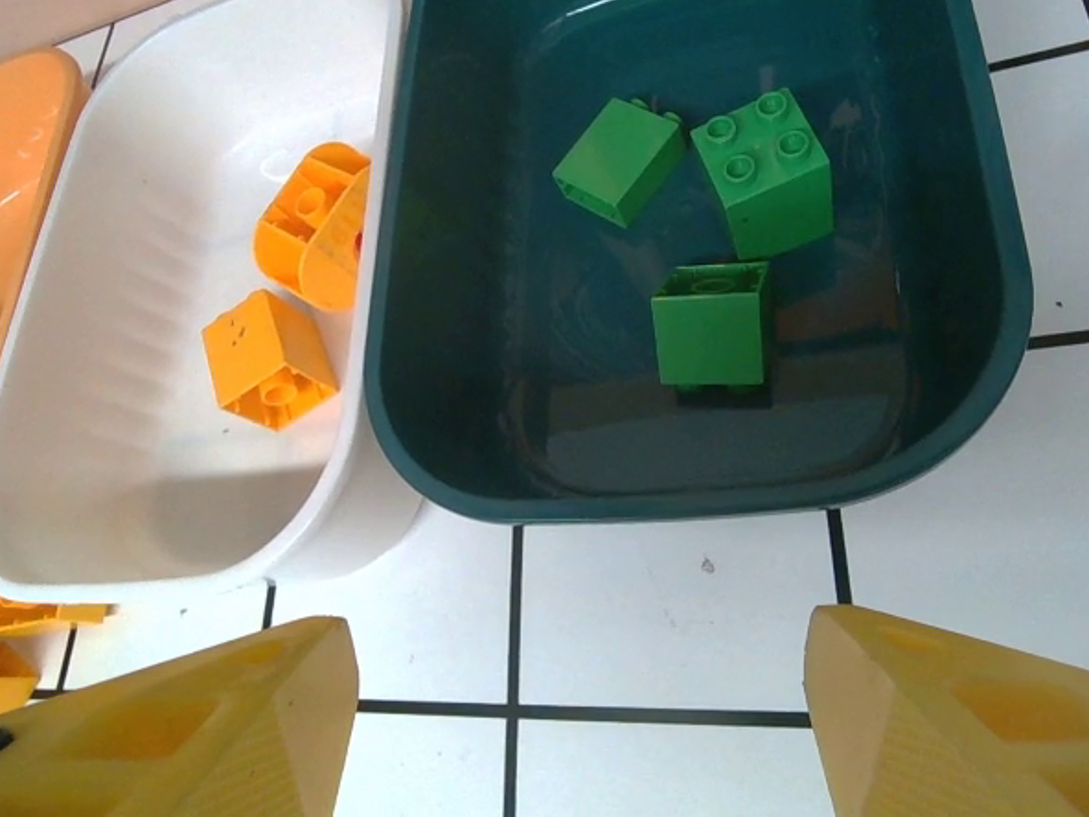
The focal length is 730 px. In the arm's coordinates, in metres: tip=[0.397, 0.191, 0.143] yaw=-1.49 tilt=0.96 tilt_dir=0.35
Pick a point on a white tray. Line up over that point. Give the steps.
White tray: at (122, 490)
Spot straight below the gripper: (739, 690)
Gap right in the image: about -0.237 m
Gap up in the image: about 0.079 m
Image right, in the arm's axes = (cos(yaw), sin(yaw)) = (cos(-1.49), sin(-1.49)) = (0.081, -0.997)
Image up, in the arm's axes = (-sin(yaw), cos(yaw)) = (0.997, 0.081)
Move = gap right * image right + gap up * image up = -0.237 * (0.081, -0.997) + 0.079 * (0.997, 0.081) = (0.060, 0.243) m
Target = tip + move = (0.397, 0.191) + (0.060, 0.243) = (0.457, 0.434) m
Length of the move = sqrt(0.060^2 + 0.243^2) = 0.250 m
Already lined up (within 0.02 m)? 0.250 >= 0.02, so no
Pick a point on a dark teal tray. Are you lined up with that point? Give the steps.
Dark teal tray: at (521, 407)
Spot straight below the gripper: (739, 690)
Gap right in the image: about -0.064 m
Gap up in the image: about 0.092 m
Image right, in the arm's axes = (cos(yaw), sin(yaw)) = (cos(-1.49), sin(-1.49)) = (0.081, -0.997)
Image up, in the arm's axes = (-sin(yaw), cos(yaw)) = (0.997, 0.081)
Move = gap right * image right + gap up * image up = -0.064 * (0.081, -0.997) + 0.092 * (0.997, 0.081) = (0.087, 0.071) m
Target = tip + move = (0.397, 0.191) + (0.087, 0.071) = (0.484, 0.262) m
Length of the move = sqrt(0.087^2 + 0.071^2) = 0.112 m
Lined up (within 0.02 m)? 0.112 >= 0.02, so no
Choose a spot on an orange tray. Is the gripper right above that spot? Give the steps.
Orange tray: at (28, 98)
Spot straight below the gripper: (739, 690)
Gap right in the image: about -0.317 m
Gap up in the image: about 0.283 m
Image right, in the arm's axes = (cos(yaw), sin(yaw)) = (cos(-1.49), sin(-1.49)) = (0.081, -0.997)
Image up, in the arm's axes = (-sin(yaw), cos(yaw)) = (0.997, 0.081)
Move = gap right * image right + gap up * image up = -0.317 * (0.081, -0.997) + 0.283 * (0.997, 0.081) = (0.256, 0.339) m
Target = tip + move = (0.397, 0.191) + (0.256, 0.339) = (0.653, 0.530) m
Length of the move = sqrt(0.256^2 + 0.339^2) = 0.425 m
Lined up (within 0.02 m)? 0.425 >= 0.02, so no
